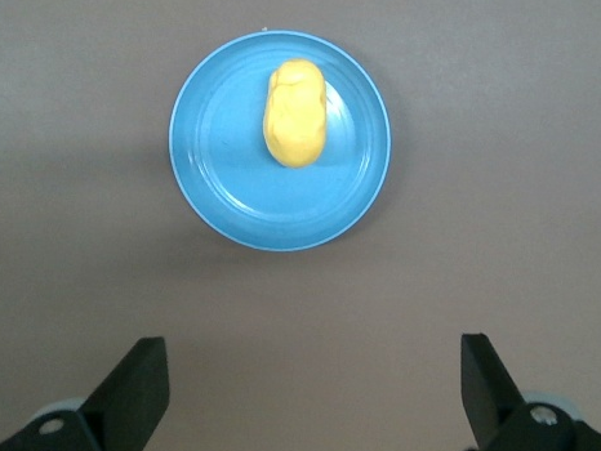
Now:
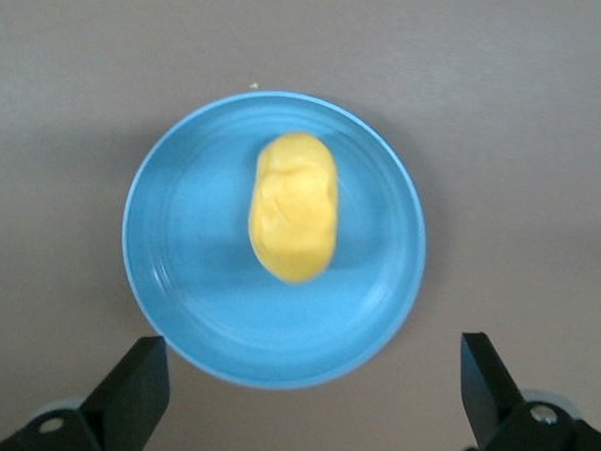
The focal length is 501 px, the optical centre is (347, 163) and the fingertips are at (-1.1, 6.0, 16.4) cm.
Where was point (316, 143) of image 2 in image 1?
[312, 65]
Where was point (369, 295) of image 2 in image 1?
[349, 184]
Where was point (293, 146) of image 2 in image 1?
[295, 66]
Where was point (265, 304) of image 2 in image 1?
[270, 184]
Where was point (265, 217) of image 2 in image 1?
[275, 115]
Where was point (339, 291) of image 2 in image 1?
[327, 181]
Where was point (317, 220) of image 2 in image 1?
[312, 119]
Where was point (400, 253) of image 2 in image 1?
[372, 153]
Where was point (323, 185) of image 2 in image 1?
[317, 94]
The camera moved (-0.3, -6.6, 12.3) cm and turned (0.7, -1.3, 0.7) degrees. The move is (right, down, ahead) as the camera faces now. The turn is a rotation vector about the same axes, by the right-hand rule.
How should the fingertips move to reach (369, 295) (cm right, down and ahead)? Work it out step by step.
In image 1: (349, 184)
Lens distortion: small
Without the rotation = (349, 184) rotated by (-0.7, 1.3, -0.7) degrees = (361, 190)
Shift in y = 190 - 295 = -105 px
Pixels from centre = 190 - 163 = 27 px
Depth = (focal length * move down - pixels from centre * move ahead) / shift = (501 * (-6.6) - 27 * 12.3) / (-105) = (-3306.6 - 332.1) / (-105) = -3638.7 / (-105) = 34.7 cm
Right of the camera = (x - centre x) * depth / focal length = (369 - 347) * 34.7 / 501 = 1.5 cm
Down from the camera = (y - centre y) * depth / focal length = (295 - 163) * 34.7 / 501 = 9.1 cm
Offset = (right, down, depth) - fingertips = (1.5, 9.1, 34.7) - (-1.1, 6.0, 16.4) = (2.6, 3.1, 18.3) cm
Would closing now pinch that exact spot? no
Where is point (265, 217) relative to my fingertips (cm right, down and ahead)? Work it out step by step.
In image 1: (275, 115)
Lens distortion: small
Without the rotation = (275, 115) rotated by (-0.7, 1.3, -0.7) degrees = (286, 122)
Shift in y = 122 - 217 = -95 px
Pixels from centre = 122 - 163 = -41 px
Depth = (focal length * move down - pixels from centre * move ahead) / shift = (501 * (-6.6) - (-41) * 12.3) / (-95) = (-3306.6 - (-504.3)) / (-95) = -2802.3 / (-95) = 29.5 cm
Right of the camera = (x - centre x) * depth / focal length = (265 - 347) * 29.5 / 501 = -4.8 cm
Down from the camera = (y - centre y) * depth / focal length = (217 - 163) * 29.5 / 501 = 3.2 cm
Offset = (right, down, depth) - fingertips = (-4.8, 3.2, 29.5) - (-1.1, 6.0, 16.4) = (-3.7, -2.8, 13.1) cm
Would closing now pinch that exact spot? no
